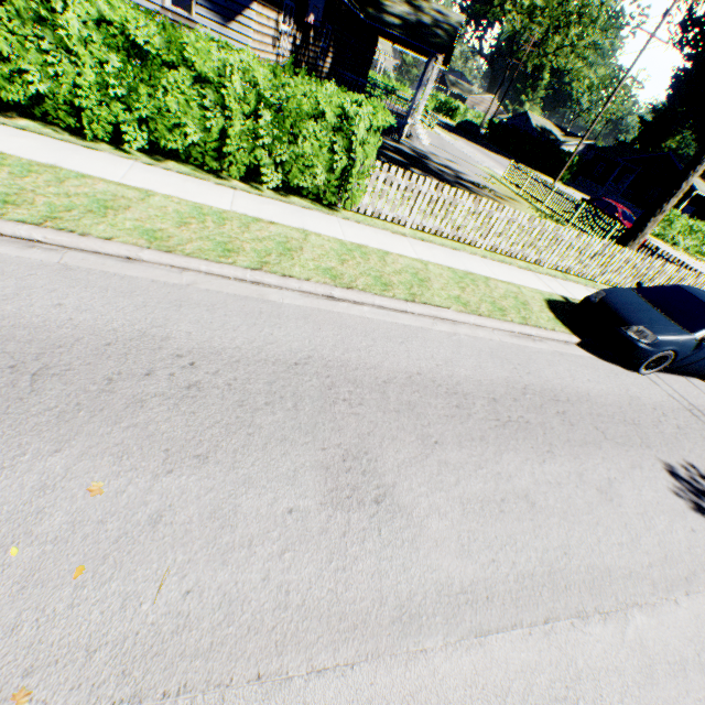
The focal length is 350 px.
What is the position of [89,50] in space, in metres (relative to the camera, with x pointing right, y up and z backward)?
(-4.40, 5.06, -5.90)

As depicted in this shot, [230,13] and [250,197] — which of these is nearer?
[250,197]

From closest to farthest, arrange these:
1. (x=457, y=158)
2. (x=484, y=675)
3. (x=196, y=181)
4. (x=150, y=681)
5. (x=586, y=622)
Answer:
(x=150, y=681) < (x=484, y=675) < (x=586, y=622) < (x=196, y=181) < (x=457, y=158)

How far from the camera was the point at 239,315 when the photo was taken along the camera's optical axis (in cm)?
453

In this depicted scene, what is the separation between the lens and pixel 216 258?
16.8 feet

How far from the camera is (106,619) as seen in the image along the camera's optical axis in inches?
81.8

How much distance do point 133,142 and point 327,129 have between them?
3818mm

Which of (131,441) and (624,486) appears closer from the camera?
(131,441)

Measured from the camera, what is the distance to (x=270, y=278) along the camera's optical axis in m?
5.21

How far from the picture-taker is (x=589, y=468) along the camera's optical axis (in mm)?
4617

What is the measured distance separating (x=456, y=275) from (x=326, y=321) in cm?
405

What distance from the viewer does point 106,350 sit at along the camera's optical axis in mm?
3457

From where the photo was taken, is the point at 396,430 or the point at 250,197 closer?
the point at 396,430

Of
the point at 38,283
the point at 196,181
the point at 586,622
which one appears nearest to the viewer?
the point at 586,622

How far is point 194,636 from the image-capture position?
215cm

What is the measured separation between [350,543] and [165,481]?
1550mm

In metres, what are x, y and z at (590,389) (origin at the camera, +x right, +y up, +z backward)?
(4.25, -0.66, -6.28)

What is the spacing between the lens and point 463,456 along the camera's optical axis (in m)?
4.01

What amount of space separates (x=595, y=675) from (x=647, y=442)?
13.5 feet

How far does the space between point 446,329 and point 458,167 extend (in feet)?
65.6

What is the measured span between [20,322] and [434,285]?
6139 mm

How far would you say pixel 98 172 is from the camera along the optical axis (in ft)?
19.1

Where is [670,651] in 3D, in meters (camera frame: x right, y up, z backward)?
(2.81, -2.65, -3.12)
